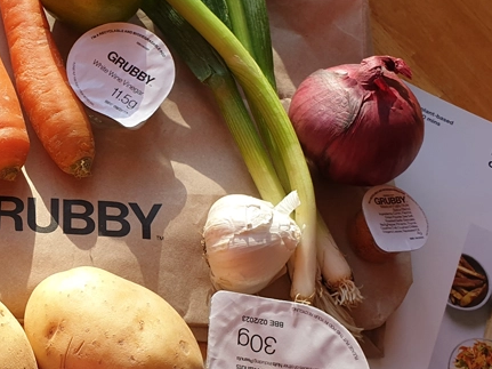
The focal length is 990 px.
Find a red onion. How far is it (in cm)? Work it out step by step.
Position in the image: (359, 121)
Edges: (289, 107), (424, 134)
Apparent size = sqrt((424 - 289)^2 + (134 - 107)^2) = 138 px
Actual size ≈ 6.9 cm
Depth = focal length * actual size / apparent size = 990 * 6.9 / 138 = 49.5 cm
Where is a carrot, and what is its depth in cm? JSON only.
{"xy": [34, 48], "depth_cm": 52.9}
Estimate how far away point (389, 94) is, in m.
0.489
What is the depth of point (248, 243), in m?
0.482
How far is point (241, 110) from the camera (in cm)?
53.1
